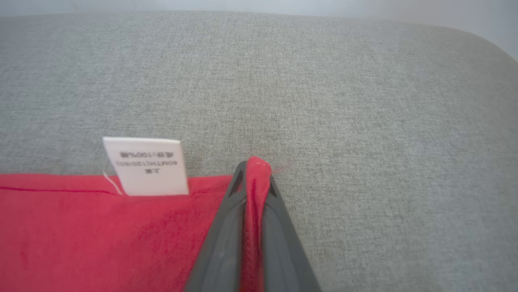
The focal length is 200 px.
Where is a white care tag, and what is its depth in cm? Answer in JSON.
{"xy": [145, 166], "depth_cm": 7.7}
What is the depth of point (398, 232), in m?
0.10
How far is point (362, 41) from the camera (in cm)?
16.4
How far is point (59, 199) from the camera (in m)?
0.09
